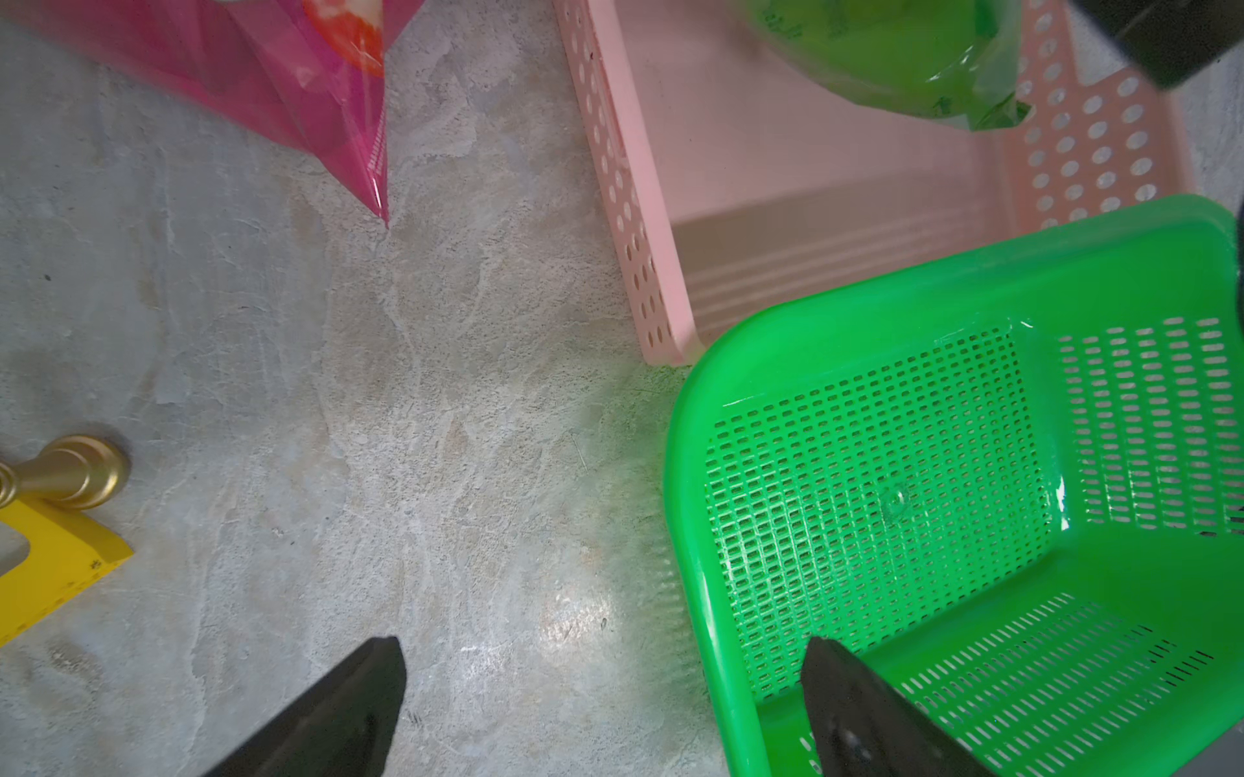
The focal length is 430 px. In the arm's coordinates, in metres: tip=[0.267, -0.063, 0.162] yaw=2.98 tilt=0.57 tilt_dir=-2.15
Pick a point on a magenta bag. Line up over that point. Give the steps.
Magenta bag: at (282, 63)
Spot straight below the gripper: (540, 511)
Gap right in the image ~ -0.091 m
Gap up in the image ~ 0.152 m
Image right, in the arm's axes = (cos(yaw), sin(yaw)) = (cos(2.98), sin(2.98)) = (-0.987, 0.161)
Image up, in the arm's axes = (-sin(yaw), cos(yaw)) = (-0.161, -0.987)
Move = gap right * image right + gap up * image up = -0.091 * (-0.987, 0.161) + 0.152 * (-0.161, -0.987) = (0.065, -0.165) m
Goal = tip + move = (0.267, -0.063) + (0.065, -0.165) = (0.332, -0.228) m
Distance to move = sqrt(0.065**2 + (-0.165)**2) = 0.177 m
Lined up before moving (within 0.02 m)? 0.177 >= 0.02, so no
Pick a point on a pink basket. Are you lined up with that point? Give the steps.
Pink basket: at (775, 192)
Spot straight below the gripper: (540, 511)
Gap right in the image ~ 0.146 m
Gap up in the image ~ 0.182 m
Image right, in the arm's axes = (cos(yaw), sin(yaw)) = (cos(2.98), sin(2.98)) = (-0.987, 0.161)
Image up, in the arm's axes = (-sin(yaw), cos(yaw)) = (-0.161, -0.987)
Move = gap right * image right + gap up * image up = 0.146 * (-0.987, 0.161) + 0.182 * (-0.161, -0.987) = (-0.173, -0.156) m
Goal = tip + move = (0.267, -0.063) + (-0.173, -0.156) = (0.094, -0.219) m
Distance to move = sqrt((-0.173)**2 + (-0.156)**2) = 0.233 m
Lined up (within 0.02 m)? 0.233 >= 0.02, so no
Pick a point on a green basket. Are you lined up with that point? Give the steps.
Green basket: at (956, 462)
Spot straight below the gripper: (540, 511)
Gap right in the image ~ 0.288 m
Gap up in the image ~ 0.020 m
Image right, in the arm's axes = (cos(yaw), sin(yaw)) = (cos(2.98), sin(2.98)) = (-0.987, 0.161)
Image up, in the arm's axes = (-sin(yaw), cos(yaw)) = (-0.161, -0.987)
Move = gap right * image right + gap up * image up = 0.288 * (-0.987, 0.161) + 0.020 * (-0.161, -0.987) = (-0.287, 0.027) m
Goal = tip + move = (0.267, -0.063) + (-0.287, 0.027) = (-0.020, -0.036) m
Distance to move = sqrt((-0.287)**2 + 0.027**2) = 0.288 m
Lined up (within 0.02 m)? 0.288 >= 0.02, so no
